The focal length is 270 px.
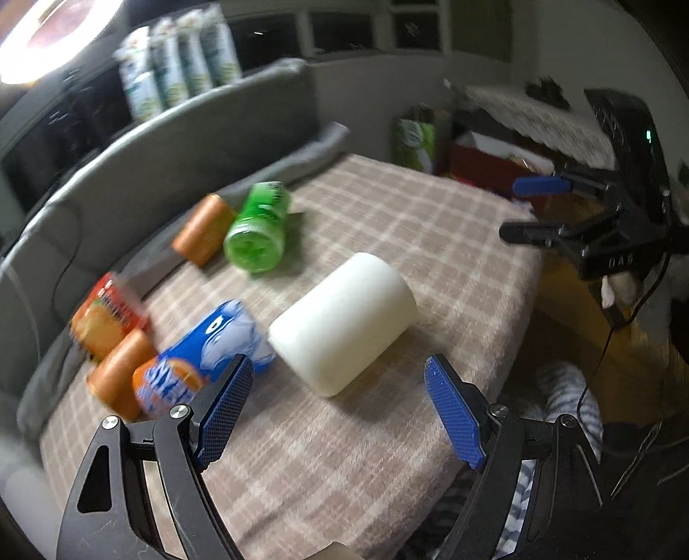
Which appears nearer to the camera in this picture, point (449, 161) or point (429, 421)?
point (429, 421)

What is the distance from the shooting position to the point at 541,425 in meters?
0.061

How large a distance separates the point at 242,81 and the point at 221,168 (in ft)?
0.517

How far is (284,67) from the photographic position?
0.351 m

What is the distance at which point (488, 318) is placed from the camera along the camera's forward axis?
0.227 meters

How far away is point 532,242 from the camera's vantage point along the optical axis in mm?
146

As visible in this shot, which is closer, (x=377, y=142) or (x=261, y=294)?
(x=261, y=294)

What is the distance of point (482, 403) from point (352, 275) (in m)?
0.126

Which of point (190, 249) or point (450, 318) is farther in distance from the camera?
point (190, 249)

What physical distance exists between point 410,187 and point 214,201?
0.282 meters

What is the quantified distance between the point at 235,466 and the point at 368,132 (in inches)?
27.68

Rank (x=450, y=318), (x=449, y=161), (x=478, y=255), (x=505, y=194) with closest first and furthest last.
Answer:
(x=450, y=318), (x=478, y=255), (x=505, y=194), (x=449, y=161)

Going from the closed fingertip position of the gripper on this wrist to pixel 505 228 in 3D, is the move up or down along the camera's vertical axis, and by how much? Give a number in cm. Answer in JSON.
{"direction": "up", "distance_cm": 7.7}

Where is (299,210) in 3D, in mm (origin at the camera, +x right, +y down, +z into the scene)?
(-59, -113, 375)

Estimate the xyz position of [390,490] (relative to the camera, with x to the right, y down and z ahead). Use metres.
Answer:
(0.037, 0.150, 0.151)

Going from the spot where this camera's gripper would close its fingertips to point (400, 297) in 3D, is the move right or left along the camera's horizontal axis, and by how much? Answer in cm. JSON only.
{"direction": "right", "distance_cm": 4.3}

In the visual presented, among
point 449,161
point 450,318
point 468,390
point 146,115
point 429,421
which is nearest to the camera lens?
point 468,390

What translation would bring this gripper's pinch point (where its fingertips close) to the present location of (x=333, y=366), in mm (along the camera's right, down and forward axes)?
(-4, 17, 36)

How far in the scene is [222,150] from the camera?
0.351 metres

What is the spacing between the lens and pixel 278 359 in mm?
232

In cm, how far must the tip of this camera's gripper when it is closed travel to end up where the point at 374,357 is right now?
6.6

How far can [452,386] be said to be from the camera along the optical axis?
0.290 feet

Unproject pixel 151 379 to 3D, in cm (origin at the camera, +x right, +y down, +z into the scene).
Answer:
(-15.1, 7.4, 16.4)

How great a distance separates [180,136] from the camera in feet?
0.936

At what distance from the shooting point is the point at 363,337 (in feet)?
0.573

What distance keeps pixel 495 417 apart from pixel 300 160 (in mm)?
436

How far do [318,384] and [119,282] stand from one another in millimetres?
278
